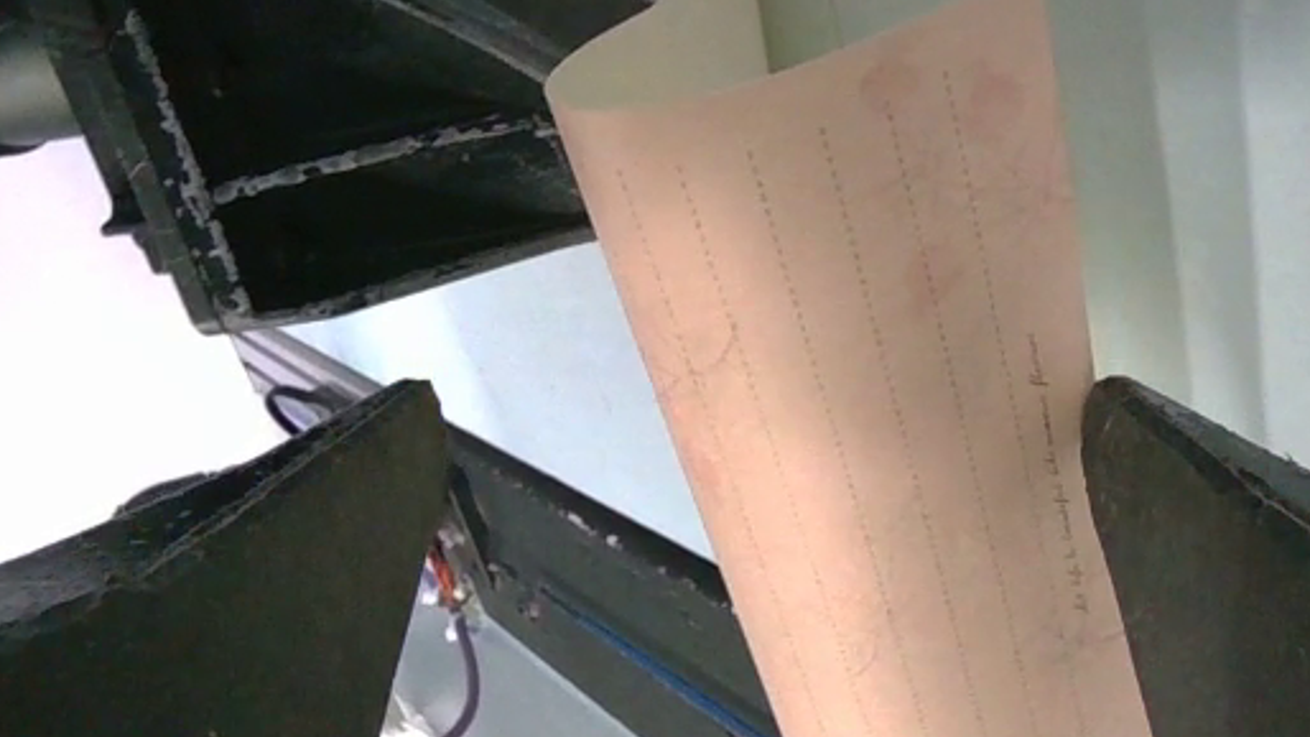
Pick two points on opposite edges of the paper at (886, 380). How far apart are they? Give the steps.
Physical size ≈ 5.6 cm
Edges: (666, 414), (1087, 350)
Size in the image = √((1087 - 666)² + (414 - 350)²) = 426 px
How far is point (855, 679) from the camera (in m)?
0.16
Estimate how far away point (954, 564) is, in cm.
15.0
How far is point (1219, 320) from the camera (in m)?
0.17
